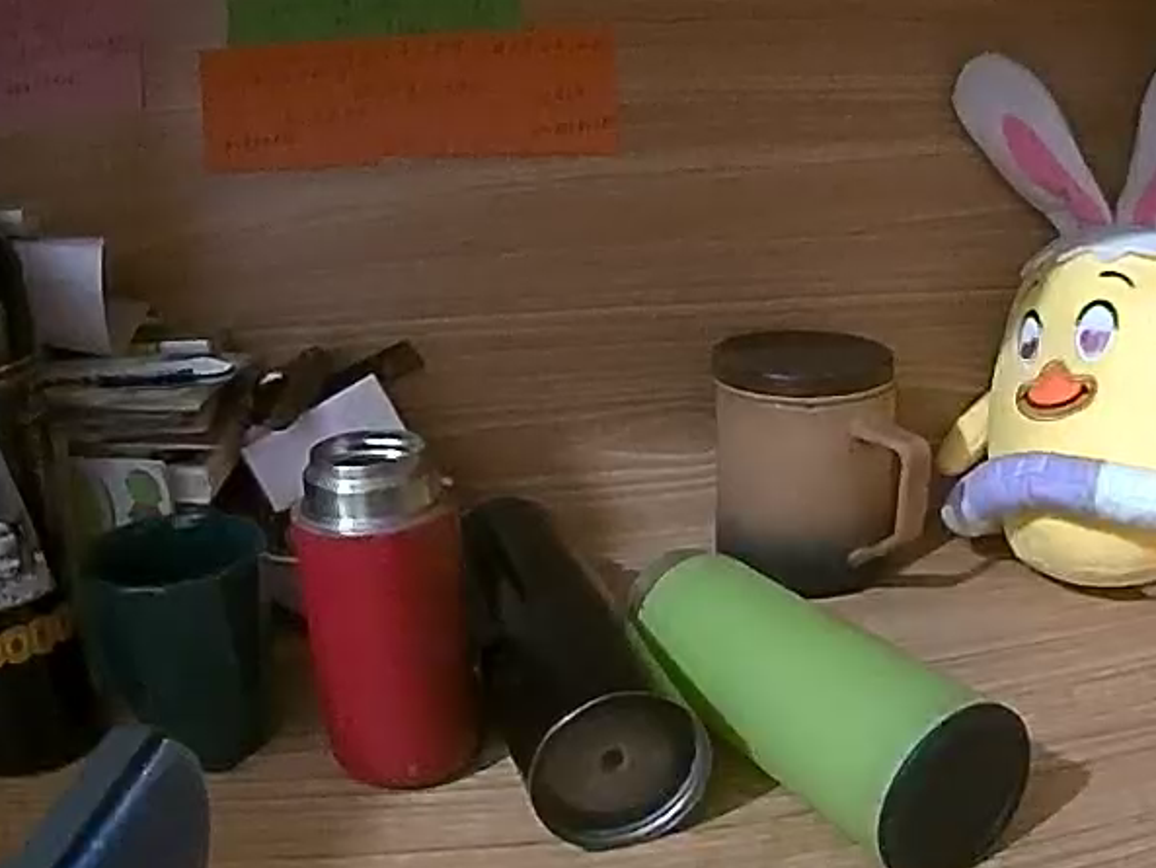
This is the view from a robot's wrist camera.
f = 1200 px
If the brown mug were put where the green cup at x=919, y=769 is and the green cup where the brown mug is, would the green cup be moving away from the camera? yes
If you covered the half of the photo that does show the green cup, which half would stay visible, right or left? left
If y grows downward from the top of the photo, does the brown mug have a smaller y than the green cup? yes
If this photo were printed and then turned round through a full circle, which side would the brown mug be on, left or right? right
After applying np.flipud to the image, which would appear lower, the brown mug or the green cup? the brown mug
